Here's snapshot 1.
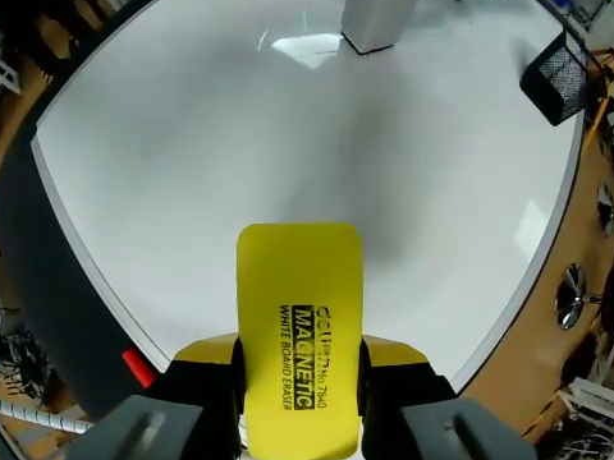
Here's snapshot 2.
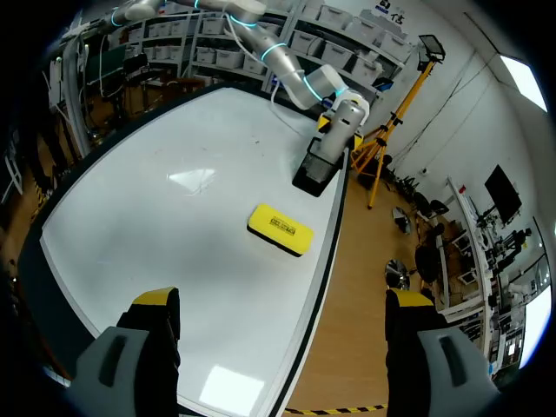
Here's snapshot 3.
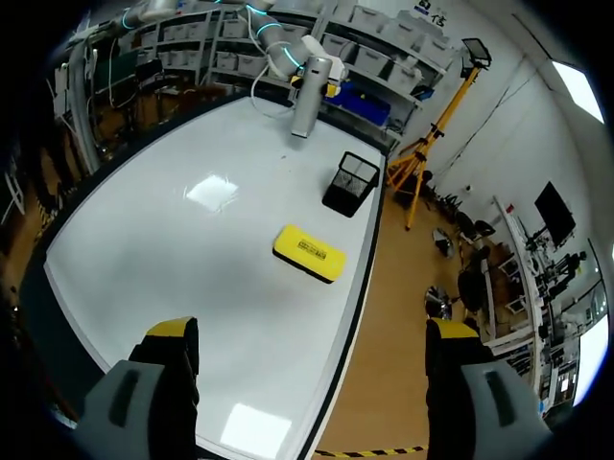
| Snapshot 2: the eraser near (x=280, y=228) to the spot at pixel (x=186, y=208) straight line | 17 cm. |
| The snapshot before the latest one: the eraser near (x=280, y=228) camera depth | 31 cm. |
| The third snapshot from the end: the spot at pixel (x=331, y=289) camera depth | 10 cm. |
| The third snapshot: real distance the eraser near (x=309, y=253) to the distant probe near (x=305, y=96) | 31 cm. |
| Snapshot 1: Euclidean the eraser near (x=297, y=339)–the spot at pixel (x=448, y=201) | 17 cm. |
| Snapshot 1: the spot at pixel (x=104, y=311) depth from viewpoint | 19 cm. |
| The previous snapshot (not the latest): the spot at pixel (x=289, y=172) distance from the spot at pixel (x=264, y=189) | 9 cm. |
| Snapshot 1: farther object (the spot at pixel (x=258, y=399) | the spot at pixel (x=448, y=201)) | The spot at pixel (x=448, y=201). |
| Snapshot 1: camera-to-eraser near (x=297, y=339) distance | 10 cm. |
